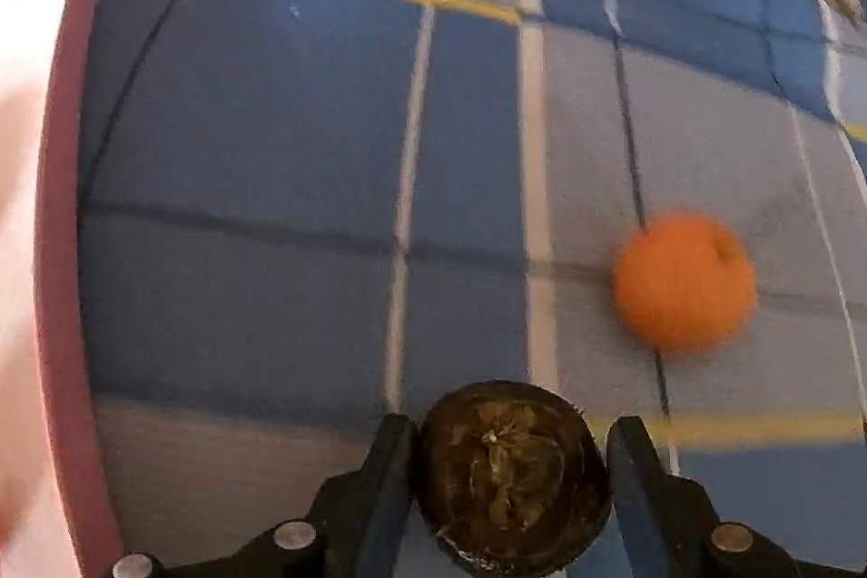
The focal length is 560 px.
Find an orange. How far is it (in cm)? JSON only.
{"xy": [684, 283], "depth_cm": 13.9}
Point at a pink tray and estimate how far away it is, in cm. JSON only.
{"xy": [62, 213], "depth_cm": 10.4}
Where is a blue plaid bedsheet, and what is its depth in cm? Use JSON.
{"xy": [298, 122], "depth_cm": 15.4}
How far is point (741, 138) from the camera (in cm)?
21.4
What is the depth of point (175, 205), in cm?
13.1
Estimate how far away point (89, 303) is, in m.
0.113
